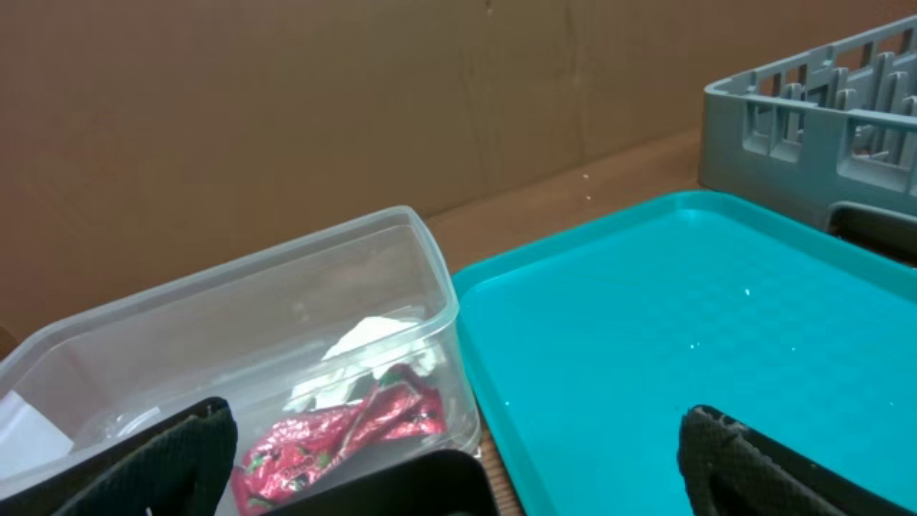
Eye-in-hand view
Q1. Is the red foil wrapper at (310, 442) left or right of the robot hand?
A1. left

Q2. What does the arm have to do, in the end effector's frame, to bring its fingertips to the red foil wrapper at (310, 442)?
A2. left 0.094 metres, then down 0.160 metres, then forward 0.141 metres

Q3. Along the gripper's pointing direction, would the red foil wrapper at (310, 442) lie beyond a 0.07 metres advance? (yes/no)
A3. yes

